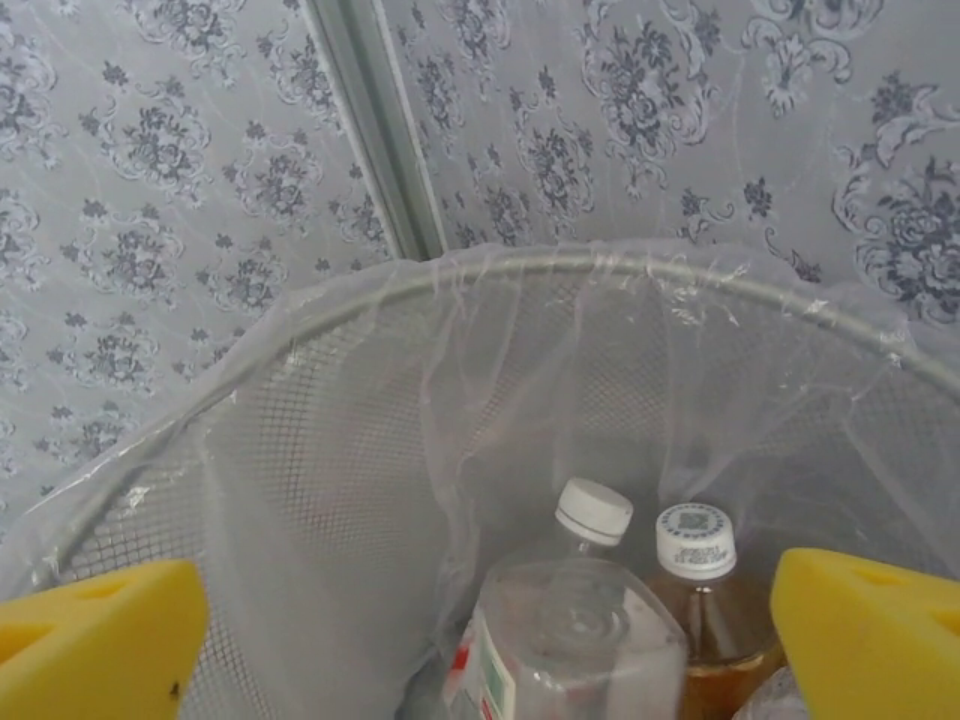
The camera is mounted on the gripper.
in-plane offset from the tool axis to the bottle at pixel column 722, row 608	Right by 0.089 metres, then down by 0.105 metres
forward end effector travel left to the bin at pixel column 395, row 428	0.128 metres
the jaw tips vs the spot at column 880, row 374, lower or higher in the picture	Lower
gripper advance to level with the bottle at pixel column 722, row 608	0.087 metres
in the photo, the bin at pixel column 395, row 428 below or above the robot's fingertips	Above
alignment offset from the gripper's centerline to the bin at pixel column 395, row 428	Left by 0.035 metres, then down by 0.050 metres
